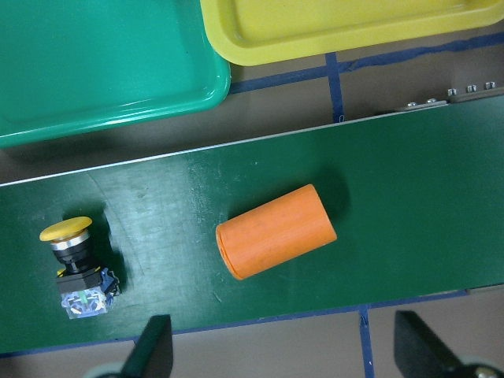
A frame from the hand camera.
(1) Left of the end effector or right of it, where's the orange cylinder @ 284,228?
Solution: right
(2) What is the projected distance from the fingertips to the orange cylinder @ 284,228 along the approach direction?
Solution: about 10.8 cm
